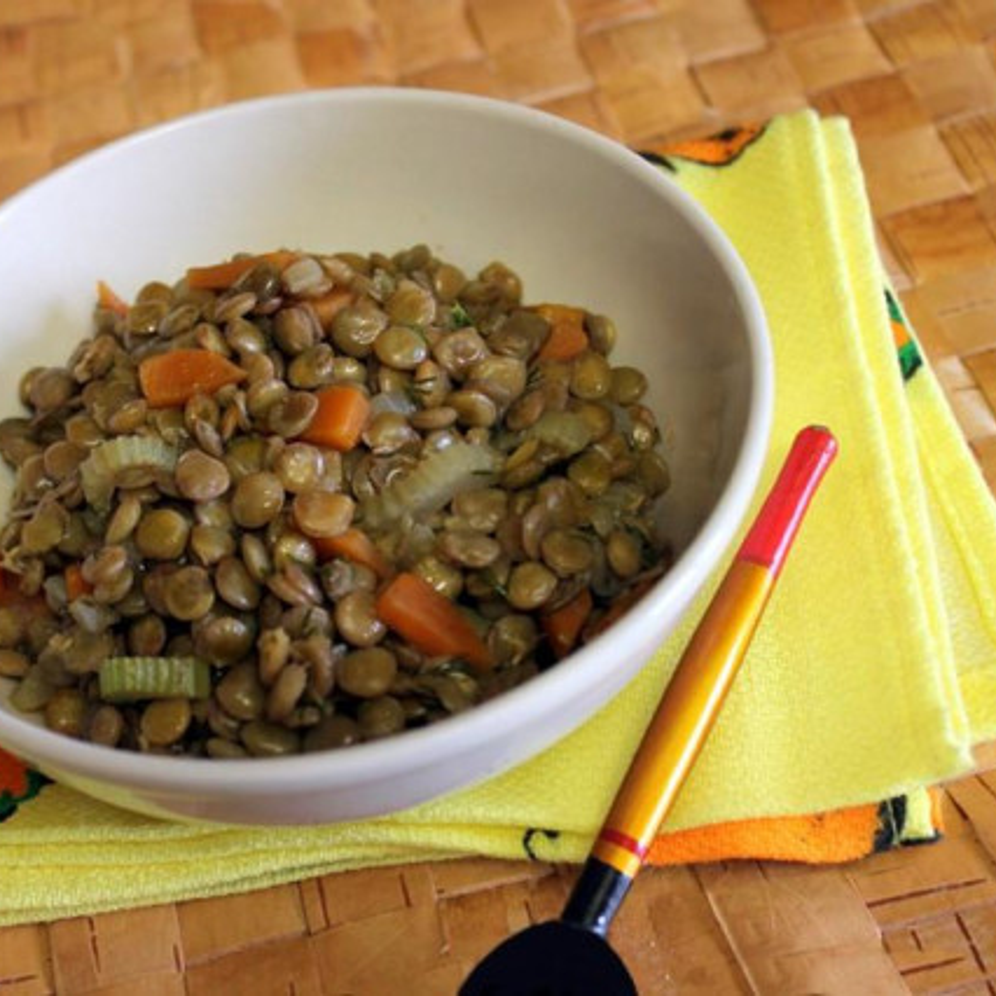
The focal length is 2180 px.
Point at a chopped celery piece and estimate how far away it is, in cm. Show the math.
Location: (155, 679)
Edge pixels: (99, 679), (211, 679)
Size in the image = 211 − 99 = 112 px
Actual size ≈ 1.7 cm
Distance = focal length × actual size ÷ size in the image = 2180 × 1.7 ÷ 112 = 33.1 cm
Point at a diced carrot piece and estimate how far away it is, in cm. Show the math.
Location: (431, 620)
Edge pixels: (384, 588), (492, 667)
Size in the image = √((492 − 384)² + (667 − 588)²) = 134 px
Actual size ≈ 2.1 cm
Distance = focal length × actual size ÷ size in the image = 2180 × 2.1 ÷ 134 = 34.2 cm
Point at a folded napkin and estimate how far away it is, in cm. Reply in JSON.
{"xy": [765, 779], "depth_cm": 33.5}
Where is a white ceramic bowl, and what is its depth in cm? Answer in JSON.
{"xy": [293, 202], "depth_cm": 41.1}
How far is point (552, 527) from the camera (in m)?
0.346
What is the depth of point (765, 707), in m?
0.344
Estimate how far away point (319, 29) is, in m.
0.492
